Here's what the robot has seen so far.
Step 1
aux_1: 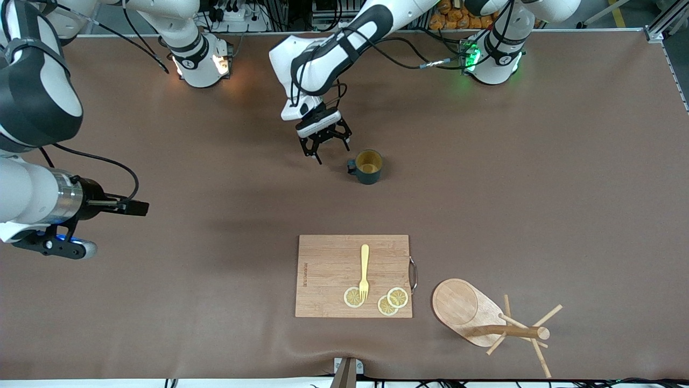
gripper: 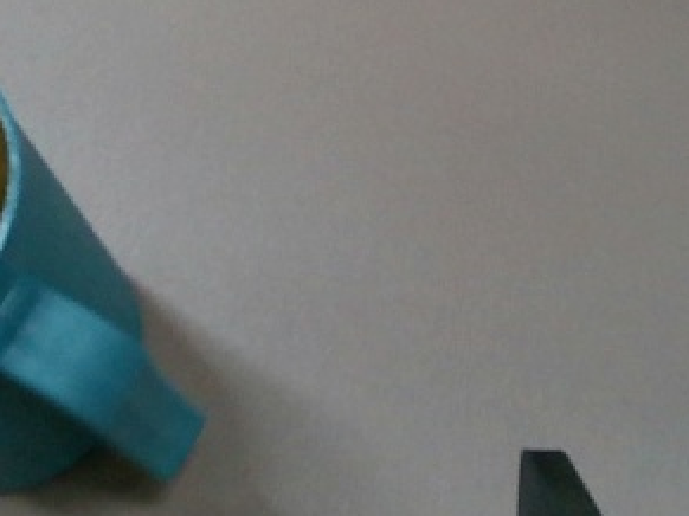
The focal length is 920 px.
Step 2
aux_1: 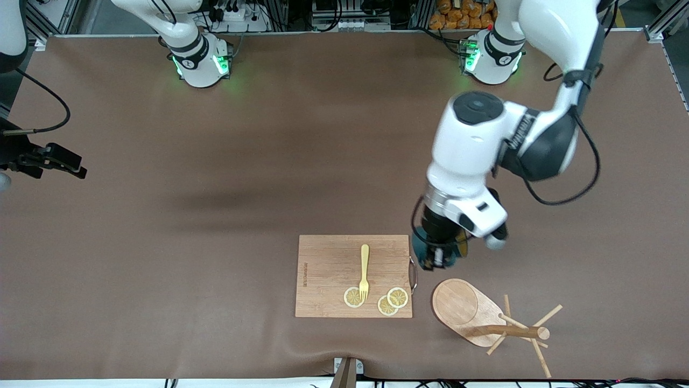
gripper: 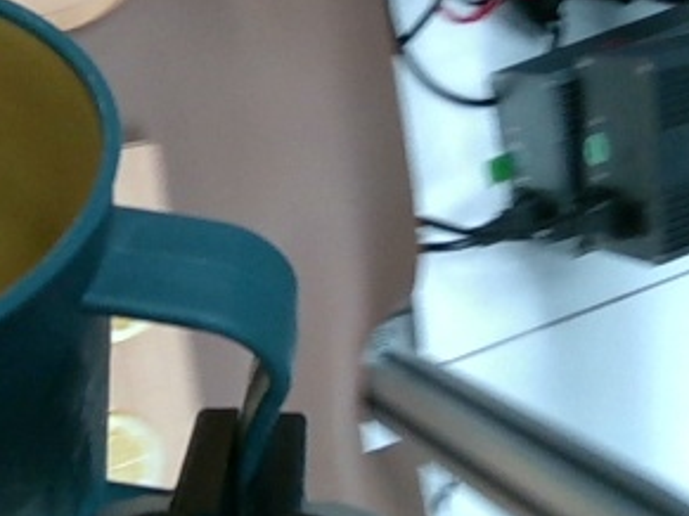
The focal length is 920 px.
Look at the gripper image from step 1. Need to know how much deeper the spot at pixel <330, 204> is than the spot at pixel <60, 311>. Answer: 9.9 cm.
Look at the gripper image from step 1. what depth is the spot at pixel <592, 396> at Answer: 24.2 cm.
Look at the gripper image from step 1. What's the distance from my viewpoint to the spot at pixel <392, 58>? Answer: 29.3 cm.
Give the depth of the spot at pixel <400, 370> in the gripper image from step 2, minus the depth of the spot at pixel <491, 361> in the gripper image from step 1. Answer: 29.8 cm.
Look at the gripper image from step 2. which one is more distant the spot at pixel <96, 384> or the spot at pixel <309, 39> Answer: The spot at pixel <309, 39>.
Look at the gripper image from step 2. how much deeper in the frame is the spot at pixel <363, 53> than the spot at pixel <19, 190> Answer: 37.3 cm.
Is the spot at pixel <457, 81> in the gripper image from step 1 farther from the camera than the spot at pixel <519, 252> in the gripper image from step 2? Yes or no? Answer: No.
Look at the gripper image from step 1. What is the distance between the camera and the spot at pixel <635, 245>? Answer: 25.8 cm.
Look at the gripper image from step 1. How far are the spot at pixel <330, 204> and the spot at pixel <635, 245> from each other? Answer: 8.7 cm.
